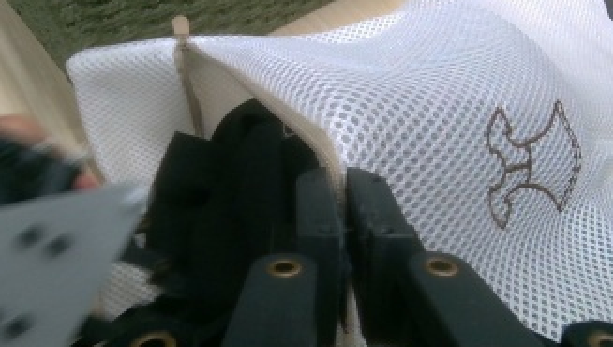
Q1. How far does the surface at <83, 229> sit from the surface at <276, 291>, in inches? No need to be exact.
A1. That's roughly 3 in.

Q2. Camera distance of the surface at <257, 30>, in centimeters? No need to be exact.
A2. Around 34 cm.

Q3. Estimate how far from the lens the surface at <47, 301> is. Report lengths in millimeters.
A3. Estimated at 100 mm.

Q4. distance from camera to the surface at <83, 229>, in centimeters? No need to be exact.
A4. Approximately 11 cm.

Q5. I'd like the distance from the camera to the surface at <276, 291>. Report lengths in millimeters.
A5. The surface at <276, 291> sits about 63 mm away.

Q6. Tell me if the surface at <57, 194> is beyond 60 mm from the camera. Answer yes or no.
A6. Yes.

